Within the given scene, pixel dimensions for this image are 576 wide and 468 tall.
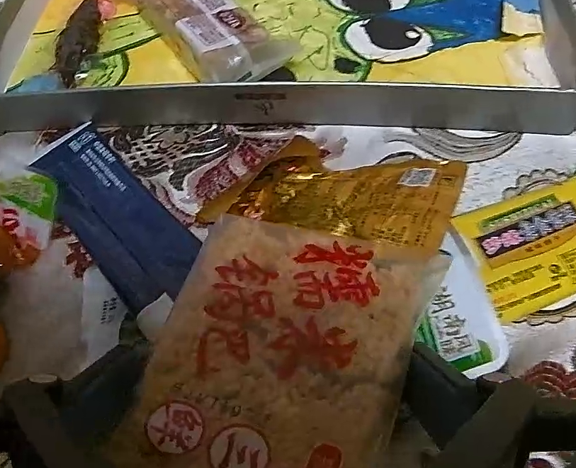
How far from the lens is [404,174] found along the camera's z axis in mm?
217

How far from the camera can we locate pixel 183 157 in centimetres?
25.1

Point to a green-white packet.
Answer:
(464,333)

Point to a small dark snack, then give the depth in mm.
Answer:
(78, 39), 302 mm

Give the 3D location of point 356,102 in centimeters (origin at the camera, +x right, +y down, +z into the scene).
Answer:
(3.3, -6.2, 24.5)

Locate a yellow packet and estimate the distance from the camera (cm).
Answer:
(548,241), 20.0 cm

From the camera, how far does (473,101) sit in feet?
0.78

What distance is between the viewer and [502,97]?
0.23 meters

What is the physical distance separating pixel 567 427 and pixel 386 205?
0.13 m

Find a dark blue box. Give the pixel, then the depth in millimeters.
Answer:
(124, 205), 219 millimeters

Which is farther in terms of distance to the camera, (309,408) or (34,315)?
(34,315)

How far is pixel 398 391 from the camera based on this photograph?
12.5 centimetres

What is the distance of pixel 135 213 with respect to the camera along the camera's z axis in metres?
0.21

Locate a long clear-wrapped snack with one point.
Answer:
[202, 18]

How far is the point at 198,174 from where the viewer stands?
0.25 metres

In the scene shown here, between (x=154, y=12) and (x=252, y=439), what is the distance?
255mm

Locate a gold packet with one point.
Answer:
(372,198)

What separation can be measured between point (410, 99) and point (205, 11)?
0.399 feet

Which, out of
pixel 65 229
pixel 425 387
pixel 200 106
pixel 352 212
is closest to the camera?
pixel 425 387

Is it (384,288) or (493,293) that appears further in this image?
(493,293)

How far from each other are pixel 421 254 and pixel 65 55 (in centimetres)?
25.6

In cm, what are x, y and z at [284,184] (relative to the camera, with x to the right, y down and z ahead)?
(-0.2, -2.1, 22.8)

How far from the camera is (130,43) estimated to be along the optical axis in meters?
0.31
